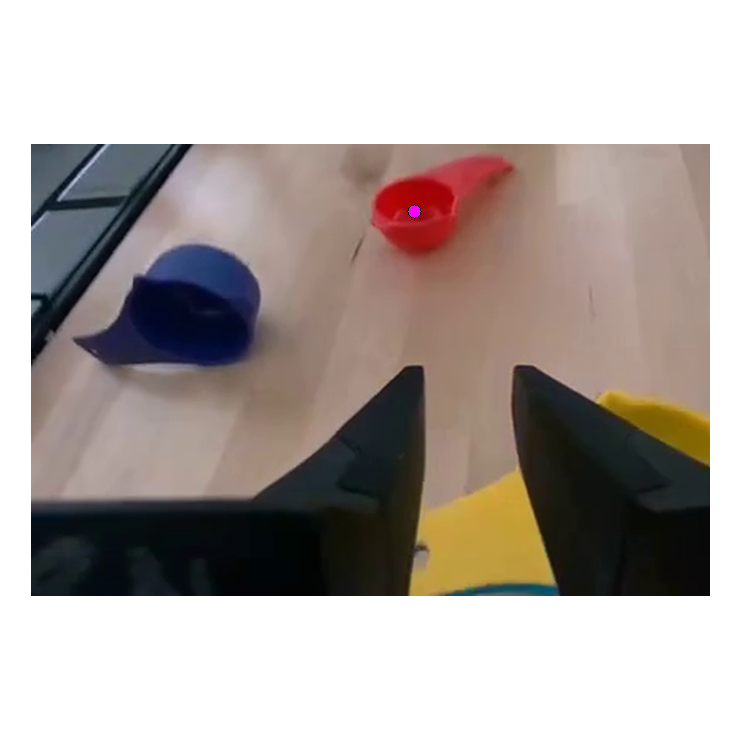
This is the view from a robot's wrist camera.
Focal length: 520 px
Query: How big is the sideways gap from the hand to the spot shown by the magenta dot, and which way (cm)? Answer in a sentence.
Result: The side offset from the fingertips to the spot shown by the magenta dot works out to 2.0 cm to the left.
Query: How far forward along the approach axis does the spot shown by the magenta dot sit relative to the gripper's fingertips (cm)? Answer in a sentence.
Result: Depth-wise, along the approach, the spot shown by the magenta dot lies in front of the fingers by 28.7 cm.
